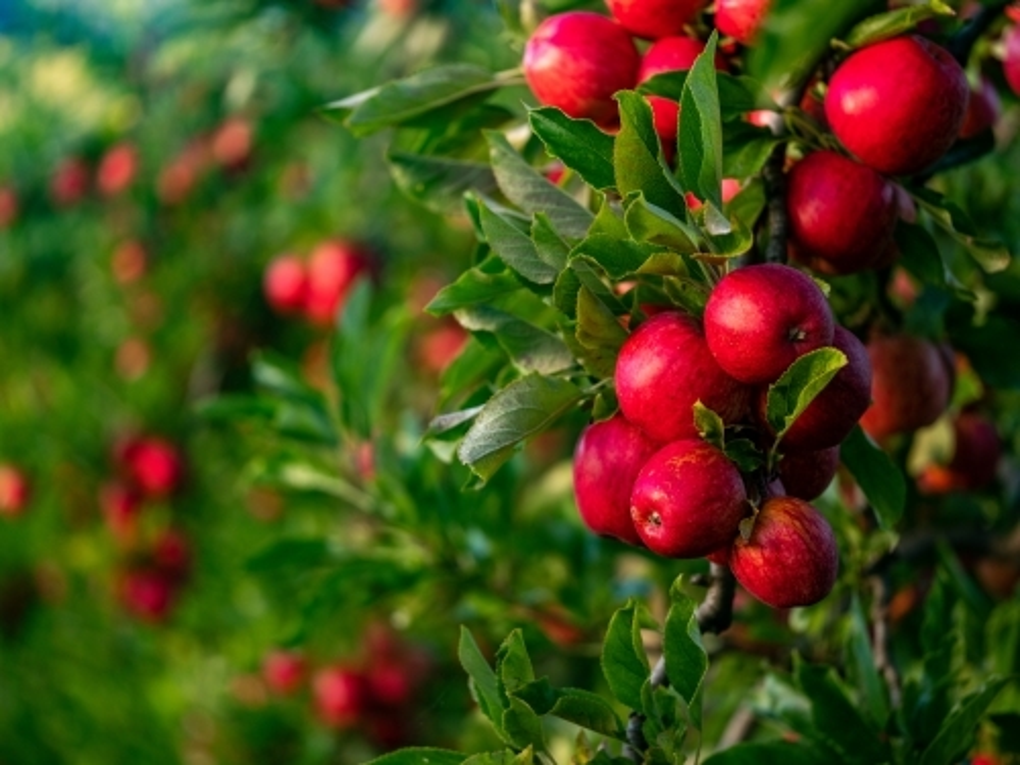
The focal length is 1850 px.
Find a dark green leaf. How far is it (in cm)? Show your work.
Position in the image: (515, 421)
Edges: (464, 462), (566, 380)
Size in pixels = √((566 - 464)² + (462 - 380)²) = 131 px
Physical size ≈ 6.2 cm
Depth = focal length · physical size / size in pixels = 1850 · 6.2 / 131 = 87.6 cm
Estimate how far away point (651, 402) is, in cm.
83.6
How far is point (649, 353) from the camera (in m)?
0.83
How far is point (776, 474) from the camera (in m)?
0.85
